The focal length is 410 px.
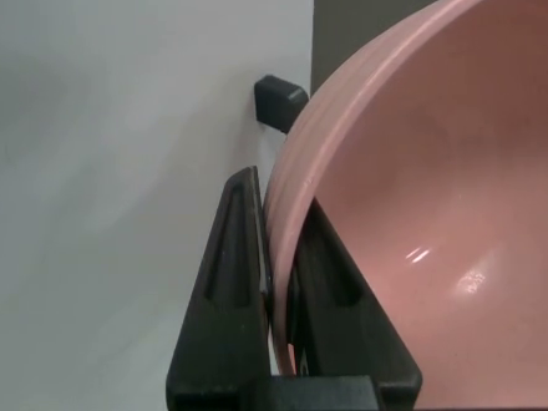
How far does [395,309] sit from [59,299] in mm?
148

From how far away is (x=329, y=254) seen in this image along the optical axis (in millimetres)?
88

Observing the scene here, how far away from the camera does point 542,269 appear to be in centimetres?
16.8

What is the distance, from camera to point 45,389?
0.628ft

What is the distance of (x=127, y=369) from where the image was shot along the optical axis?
229 millimetres

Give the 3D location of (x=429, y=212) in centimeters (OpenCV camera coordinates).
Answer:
(6.0, 0.3, 16.6)

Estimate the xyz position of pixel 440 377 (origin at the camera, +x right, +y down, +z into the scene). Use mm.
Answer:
(61, 64, 155)

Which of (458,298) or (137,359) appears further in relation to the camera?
(137,359)

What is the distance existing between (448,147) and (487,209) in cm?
3.3

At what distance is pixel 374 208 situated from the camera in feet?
0.509

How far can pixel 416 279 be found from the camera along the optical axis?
6.59 inches

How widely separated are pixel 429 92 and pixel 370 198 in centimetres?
4.1

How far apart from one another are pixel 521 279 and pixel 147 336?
18.9 centimetres

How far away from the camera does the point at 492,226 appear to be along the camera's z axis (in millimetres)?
171

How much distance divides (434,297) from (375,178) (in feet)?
0.184

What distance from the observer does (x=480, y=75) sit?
0.140 meters

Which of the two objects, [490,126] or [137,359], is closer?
[490,126]

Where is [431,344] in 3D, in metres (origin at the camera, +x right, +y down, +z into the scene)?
(0.060, 0.053, 0.161)

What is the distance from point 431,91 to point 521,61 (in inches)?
1.17

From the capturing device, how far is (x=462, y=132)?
0.509 ft

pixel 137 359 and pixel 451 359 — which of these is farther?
pixel 137 359
